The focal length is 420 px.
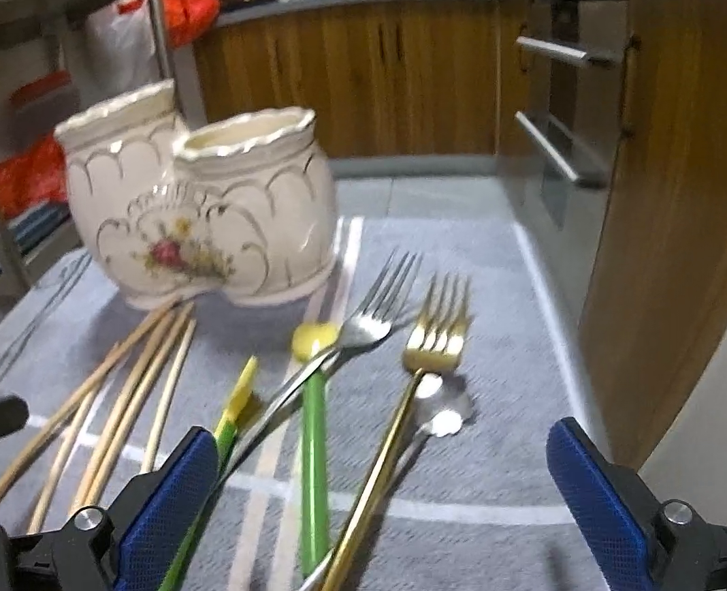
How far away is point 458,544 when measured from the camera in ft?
0.401

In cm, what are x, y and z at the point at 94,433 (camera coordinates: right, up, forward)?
(-13.9, -6.8, 17.4)

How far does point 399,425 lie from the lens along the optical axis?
15.4cm

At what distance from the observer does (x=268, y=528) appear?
13.4cm

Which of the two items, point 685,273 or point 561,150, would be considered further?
point 561,150

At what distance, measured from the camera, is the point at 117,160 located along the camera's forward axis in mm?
191

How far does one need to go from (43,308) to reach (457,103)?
155.5 centimetres

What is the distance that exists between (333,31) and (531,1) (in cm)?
78.5

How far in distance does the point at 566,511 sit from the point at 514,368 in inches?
2.93

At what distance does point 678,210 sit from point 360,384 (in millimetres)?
419

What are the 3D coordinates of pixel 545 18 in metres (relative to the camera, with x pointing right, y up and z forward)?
(0.406, 0.643, 0.746)

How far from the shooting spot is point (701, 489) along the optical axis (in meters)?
0.180

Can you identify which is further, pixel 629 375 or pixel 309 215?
pixel 629 375

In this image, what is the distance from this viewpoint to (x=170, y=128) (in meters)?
0.212

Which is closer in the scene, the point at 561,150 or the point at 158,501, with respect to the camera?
the point at 158,501

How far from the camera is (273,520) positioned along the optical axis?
13.7 cm

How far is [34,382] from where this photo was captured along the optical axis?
0.207 m
